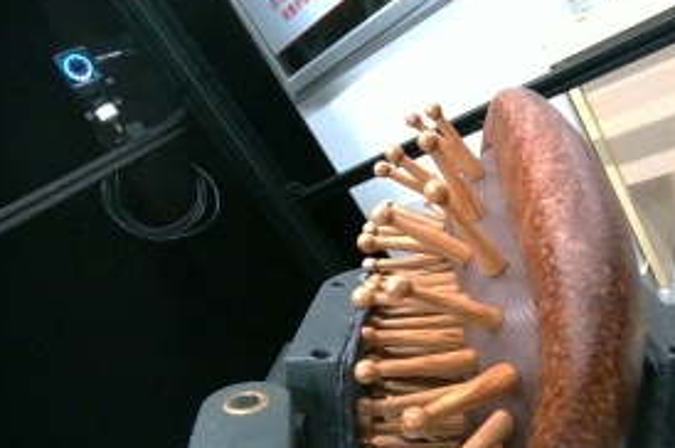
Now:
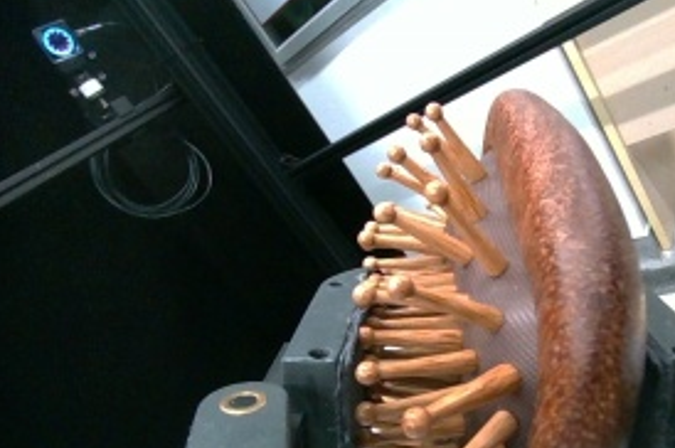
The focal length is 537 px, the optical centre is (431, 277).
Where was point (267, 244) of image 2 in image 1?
[270, 269]
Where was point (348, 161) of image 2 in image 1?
[354, 191]
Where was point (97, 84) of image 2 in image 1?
[112, 109]
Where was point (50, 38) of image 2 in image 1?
[70, 64]
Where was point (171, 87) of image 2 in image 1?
[184, 113]
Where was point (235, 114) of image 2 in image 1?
[245, 141]
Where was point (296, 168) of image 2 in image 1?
[303, 196]
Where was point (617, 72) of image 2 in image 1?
[619, 115]
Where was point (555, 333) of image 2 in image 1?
on the gripper
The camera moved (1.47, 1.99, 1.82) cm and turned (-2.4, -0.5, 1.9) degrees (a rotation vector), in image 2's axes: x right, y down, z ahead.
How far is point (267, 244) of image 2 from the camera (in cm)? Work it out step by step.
In image 1: (270, 269)
Lens distortion: small
Without the rotation = (270, 269) rotated by (2.4, 0.5, -1.9) degrees = (274, 252)
Parallax in y = 252 - 244 = 8 px, too small to triangulate
Estimated depth: about 146.8 cm
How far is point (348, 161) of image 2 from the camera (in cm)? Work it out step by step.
In image 1: (354, 191)
Lens distortion: small
Without the rotation = (354, 191) rotated by (2.4, 0.5, -1.9) degrees = (355, 170)
Parallax in y = 170 - 161 = 9 px, too small to triangulate
Estimated depth: about 137.9 cm
